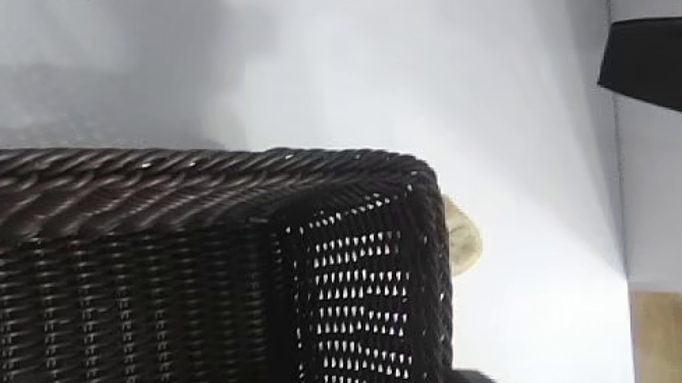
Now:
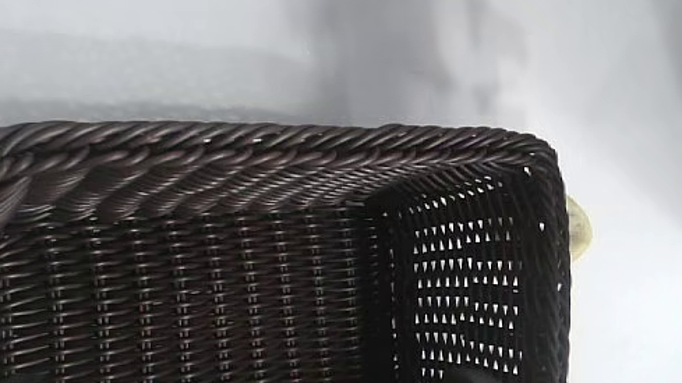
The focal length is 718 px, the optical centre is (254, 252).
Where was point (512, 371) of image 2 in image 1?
[403, 375]
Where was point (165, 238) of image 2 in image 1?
[69, 258]
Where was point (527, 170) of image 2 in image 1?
[410, 188]
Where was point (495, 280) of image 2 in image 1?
[386, 291]
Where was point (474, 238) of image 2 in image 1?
[367, 252]
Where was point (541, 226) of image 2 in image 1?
[425, 239]
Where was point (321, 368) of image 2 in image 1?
[228, 379]
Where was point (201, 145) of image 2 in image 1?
[90, 170]
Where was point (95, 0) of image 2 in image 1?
out of view
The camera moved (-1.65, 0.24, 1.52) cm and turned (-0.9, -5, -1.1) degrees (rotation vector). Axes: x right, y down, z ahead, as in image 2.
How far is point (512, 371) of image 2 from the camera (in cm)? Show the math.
Same point in image 1: (403, 375)
Lens distortion: small
With the camera's turn undone = (403, 375) rotated by (0.9, 5, 1.1) degrees = (467, 370)
Disparity in x = 467 - 512 = -45 px
Pixels from centre = 467 - 254 = 213 px
Depth = (focal length × move right - pixels from centre × move ahead) / disparity = (718 × (-1.65) - 213 × 1.52) / (-45) = (-1184.7 - 323.76) / (-45) = -1508.46 / (-45) = 33.5 cm
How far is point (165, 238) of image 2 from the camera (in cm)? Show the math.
Same point in image 1: (69, 258)
Lens distortion: small
With the camera's turn undone = (69, 258) rotated by (0.9, 5, 1.1) degrees = (135, 244)
Disparity in x = 135 - 165 = -30 px
Pixels from centre = 135 - 254 = -119 px
Depth = (focal length × move right - pixels from centre × move ahead) / disparity = (718 × (-1.65) - (-119) × 1.52) / (-30) = (-1184.7 - (-180.88)) / (-30) = -1003.82 / (-30) = 33.5 cm
